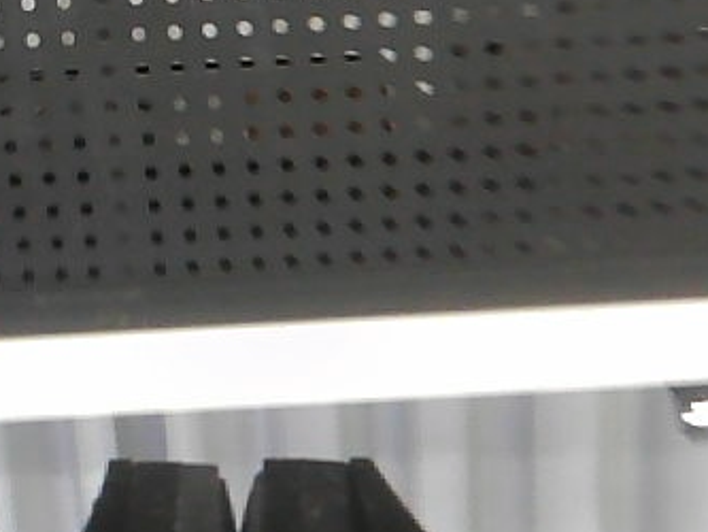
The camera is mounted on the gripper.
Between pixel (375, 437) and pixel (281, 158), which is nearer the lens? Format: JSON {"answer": "pixel (281, 158)"}
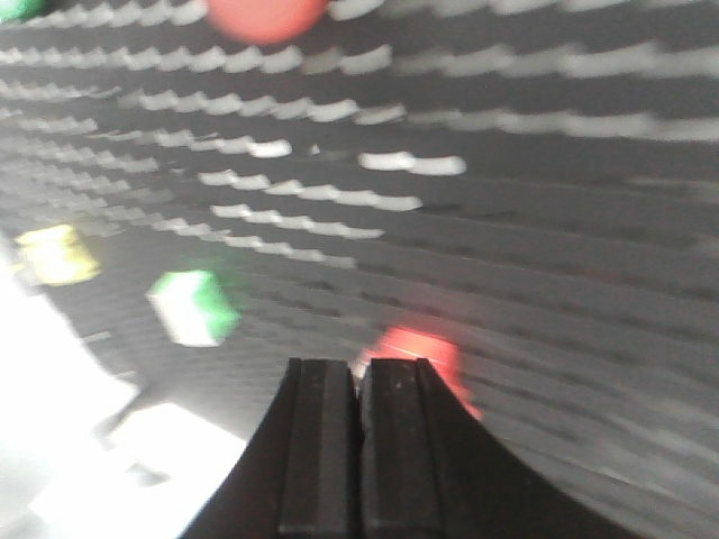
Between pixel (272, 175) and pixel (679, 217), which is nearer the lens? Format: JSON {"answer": "pixel (679, 217)"}
